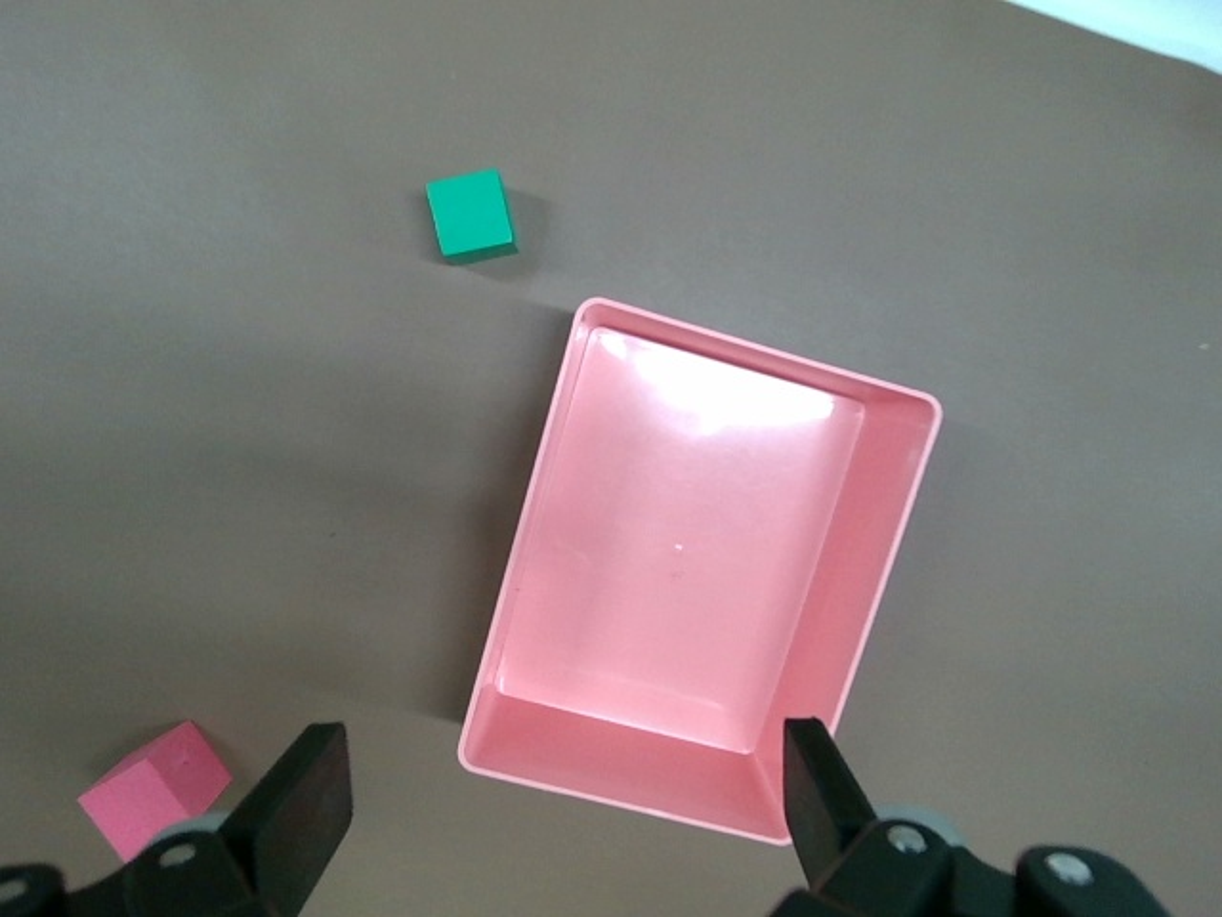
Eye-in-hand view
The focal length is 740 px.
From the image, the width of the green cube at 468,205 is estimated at 4.8 centimeters.
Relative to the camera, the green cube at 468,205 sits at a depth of 48.9 centimeters.
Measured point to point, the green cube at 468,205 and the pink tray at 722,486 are 27.3 centimeters apart.
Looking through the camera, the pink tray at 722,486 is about 57.0 centimeters away.
